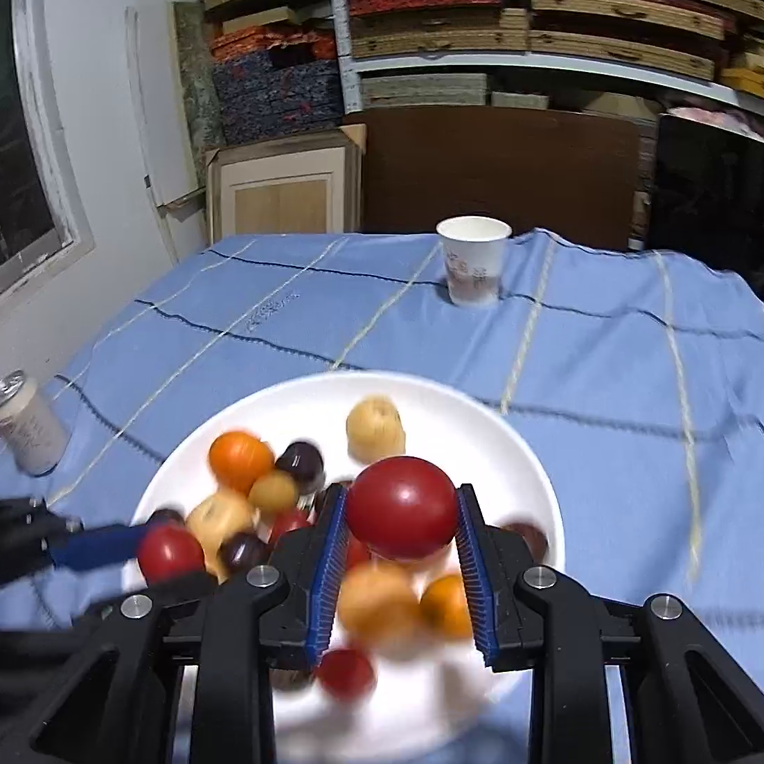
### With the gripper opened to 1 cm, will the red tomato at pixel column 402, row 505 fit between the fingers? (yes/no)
no

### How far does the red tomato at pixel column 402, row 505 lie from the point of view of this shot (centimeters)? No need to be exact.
11 cm

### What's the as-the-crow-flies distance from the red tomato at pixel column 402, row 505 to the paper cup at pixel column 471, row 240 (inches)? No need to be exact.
13 in

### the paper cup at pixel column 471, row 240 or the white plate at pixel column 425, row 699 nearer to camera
the white plate

